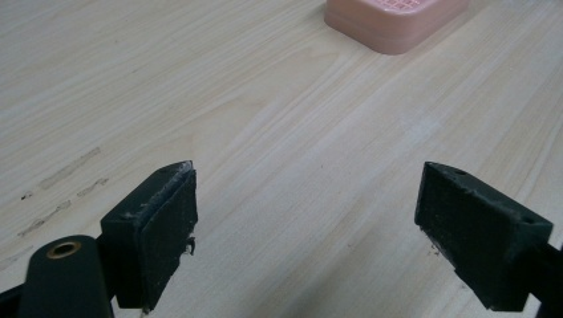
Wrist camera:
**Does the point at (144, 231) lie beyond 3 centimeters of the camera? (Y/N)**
Y.

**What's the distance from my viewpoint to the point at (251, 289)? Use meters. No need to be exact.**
0.14 meters.

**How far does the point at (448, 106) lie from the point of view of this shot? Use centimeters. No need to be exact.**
20 centimeters.

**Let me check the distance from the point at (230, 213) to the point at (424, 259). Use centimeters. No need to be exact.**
11 centimeters.

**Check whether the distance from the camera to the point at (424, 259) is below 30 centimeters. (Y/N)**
Y.

